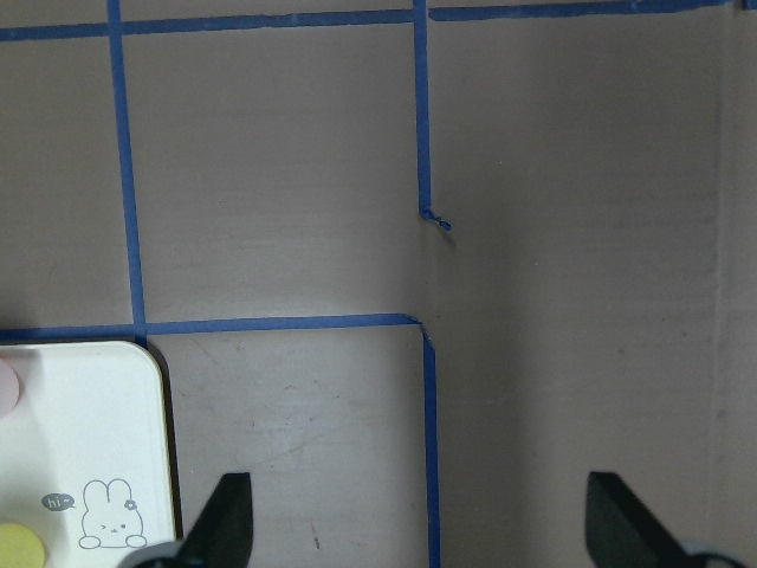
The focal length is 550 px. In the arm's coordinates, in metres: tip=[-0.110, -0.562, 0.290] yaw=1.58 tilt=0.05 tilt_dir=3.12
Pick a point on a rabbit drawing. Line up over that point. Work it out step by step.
Rabbit drawing: pixel (107, 521)
Going straight down, the gripper lands at: (399, 334)
Offset right in the picture ≈ -0.256 m
Offset up in the picture ≈ -0.158 m
Picture right, in the arm's axes = (cos(yaw), sin(yaw)) = (cos(1.58), sin(1.58)) = (-0.009, 1.000)
Picture up, in the arm's axes = (-sin(yaw), cos(yaw)) = (-1.000, -0.009)
Move = offset right · picture right + offset up · picture up = -0.256 · (-0.009, 1.000) + (-0.158) · (-1.000, -0.009) = (0.160, -0.255) m
Target = tip + move = (-0.110, -0.562) + (0.160, -0.255) = (0.050, -0.817) m
Length of the move = √(0.160² + (-0.255)²) = 0.301 m
Lined up to begin with (within 0.02 m)? 0.301 ≥ 0.02, so no
